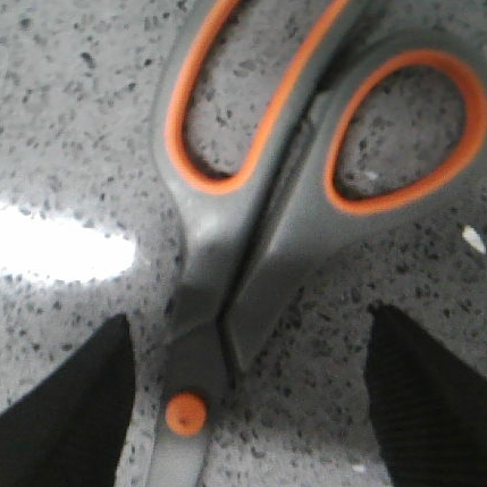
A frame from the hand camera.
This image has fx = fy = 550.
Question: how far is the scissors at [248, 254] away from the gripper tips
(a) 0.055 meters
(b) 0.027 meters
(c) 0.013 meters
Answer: (b) 0.027 meters

